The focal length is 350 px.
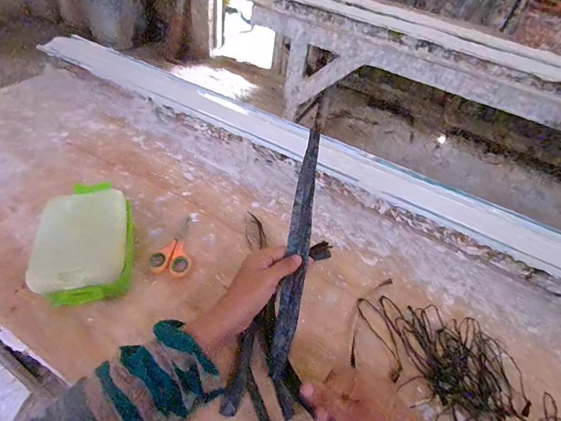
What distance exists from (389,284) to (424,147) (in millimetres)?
2136

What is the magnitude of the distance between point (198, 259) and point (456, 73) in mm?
1159

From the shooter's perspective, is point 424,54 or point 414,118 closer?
point 424,54

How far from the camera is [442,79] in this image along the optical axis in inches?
50.11

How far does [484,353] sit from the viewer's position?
1.584 feet

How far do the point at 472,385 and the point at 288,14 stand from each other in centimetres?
140.2

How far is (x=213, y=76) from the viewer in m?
2.74

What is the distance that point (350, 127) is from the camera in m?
2.65

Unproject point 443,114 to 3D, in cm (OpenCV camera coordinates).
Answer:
(103.8, -61.8, 233.4)

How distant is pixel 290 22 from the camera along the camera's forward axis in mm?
1407

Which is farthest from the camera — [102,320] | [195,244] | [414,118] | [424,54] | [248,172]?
[414,118]

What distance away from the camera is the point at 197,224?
562 millimetres

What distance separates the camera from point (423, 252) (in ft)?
2.01

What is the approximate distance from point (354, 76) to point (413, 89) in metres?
0.40

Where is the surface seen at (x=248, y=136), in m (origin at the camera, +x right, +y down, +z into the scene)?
(-0.067, -0.149, 0.700)

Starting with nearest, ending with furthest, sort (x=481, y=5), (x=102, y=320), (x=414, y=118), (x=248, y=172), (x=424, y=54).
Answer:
1. (x=102, y=320)
2. (x=248, y=172)
3. (x=424, y=54)
4. (x=481, y=5)
5. (x=414, y=118)

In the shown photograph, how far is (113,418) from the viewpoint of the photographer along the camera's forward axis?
1.059 feet

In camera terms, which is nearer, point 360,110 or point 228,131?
point 228,131

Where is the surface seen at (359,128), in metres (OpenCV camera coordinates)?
(0.574, -0.607, 2.629)

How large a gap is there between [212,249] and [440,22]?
144.3 centimetres

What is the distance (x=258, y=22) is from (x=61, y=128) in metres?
1.03

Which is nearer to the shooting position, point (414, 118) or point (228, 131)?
point (228, 131)

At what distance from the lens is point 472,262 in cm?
60.7
